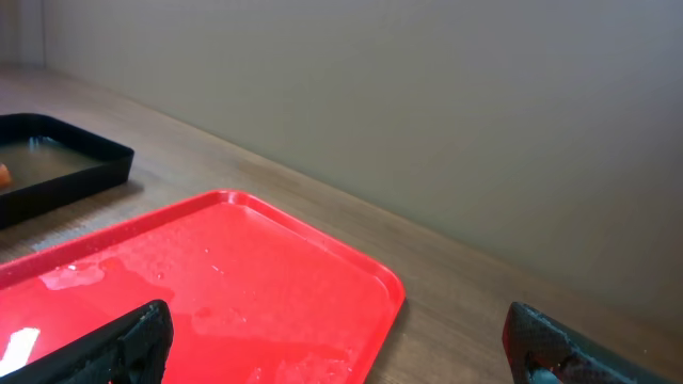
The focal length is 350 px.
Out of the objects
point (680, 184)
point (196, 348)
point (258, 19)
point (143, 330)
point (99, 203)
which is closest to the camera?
point (143, 330)

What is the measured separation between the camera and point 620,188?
20.17 inches

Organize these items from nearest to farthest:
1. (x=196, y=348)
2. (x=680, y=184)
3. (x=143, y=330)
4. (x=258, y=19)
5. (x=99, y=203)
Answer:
1. (x=143, y=330)
2. (x=196, y=348)
3. (x=99, y=203)
4. (x=680, y=184)
5. (x=258, y=19)

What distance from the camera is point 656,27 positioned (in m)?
0.45

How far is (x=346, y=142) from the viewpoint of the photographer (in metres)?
0.64

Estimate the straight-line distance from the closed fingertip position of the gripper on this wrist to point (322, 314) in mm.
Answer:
276

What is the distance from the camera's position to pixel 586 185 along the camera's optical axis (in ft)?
1.73

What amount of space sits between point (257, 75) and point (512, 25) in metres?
0.43

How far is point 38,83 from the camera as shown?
713 millimetres

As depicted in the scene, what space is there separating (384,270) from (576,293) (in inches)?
14.09

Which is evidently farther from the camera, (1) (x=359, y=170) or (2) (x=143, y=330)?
(1) (x=359, y=170)

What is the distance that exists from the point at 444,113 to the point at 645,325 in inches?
17.66

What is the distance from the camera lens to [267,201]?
541 millimetres

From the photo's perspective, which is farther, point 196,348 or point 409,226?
point 409,226

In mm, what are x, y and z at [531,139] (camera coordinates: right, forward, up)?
(299, 532, 80)

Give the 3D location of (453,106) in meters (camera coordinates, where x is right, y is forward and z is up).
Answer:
(0.184, 0.555, 0.136)

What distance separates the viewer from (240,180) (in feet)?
1.89

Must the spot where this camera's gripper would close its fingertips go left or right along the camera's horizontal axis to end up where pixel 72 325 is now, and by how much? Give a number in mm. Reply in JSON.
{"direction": "left", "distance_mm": 208}

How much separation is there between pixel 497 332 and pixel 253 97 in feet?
1.85

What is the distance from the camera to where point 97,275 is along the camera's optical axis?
0.32m

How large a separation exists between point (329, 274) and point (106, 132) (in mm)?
477

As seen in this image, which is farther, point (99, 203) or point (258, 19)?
point (258, 19)

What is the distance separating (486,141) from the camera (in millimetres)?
556

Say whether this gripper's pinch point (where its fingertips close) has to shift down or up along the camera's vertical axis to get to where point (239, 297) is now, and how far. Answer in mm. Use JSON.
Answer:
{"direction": "down", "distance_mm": 71}

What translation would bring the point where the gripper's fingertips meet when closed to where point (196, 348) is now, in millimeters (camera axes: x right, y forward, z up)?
(-115, 186, -94)

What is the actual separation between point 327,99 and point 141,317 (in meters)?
0.58

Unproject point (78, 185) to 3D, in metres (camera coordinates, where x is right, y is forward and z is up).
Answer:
(-0.305, 0.402, 0.007)
